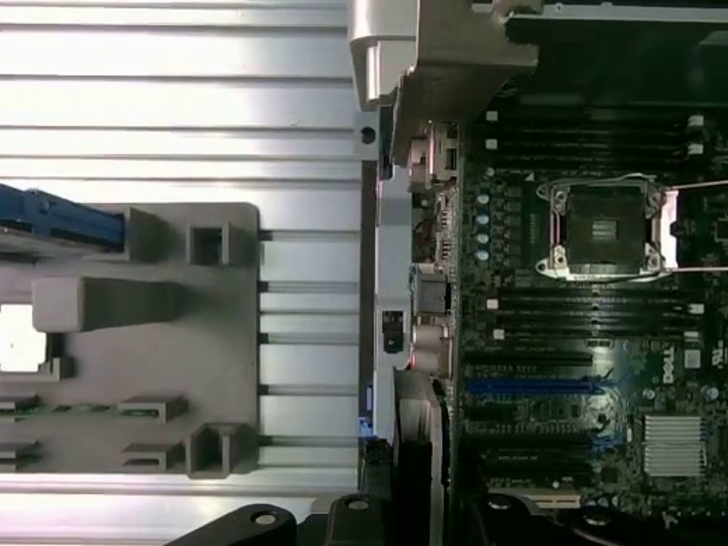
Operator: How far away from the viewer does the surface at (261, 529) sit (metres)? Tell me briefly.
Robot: 0.094 m from the camera.
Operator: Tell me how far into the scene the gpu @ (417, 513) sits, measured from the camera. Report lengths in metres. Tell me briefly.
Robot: About 0.125 m.
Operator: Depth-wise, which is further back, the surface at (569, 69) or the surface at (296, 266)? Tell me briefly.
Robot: That's the surface at (296, 266).
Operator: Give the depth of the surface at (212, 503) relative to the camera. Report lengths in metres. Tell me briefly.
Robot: The depth is 0.429 m.
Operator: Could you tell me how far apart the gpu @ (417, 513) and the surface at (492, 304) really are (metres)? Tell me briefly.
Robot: Somewhere around 0.271 m.
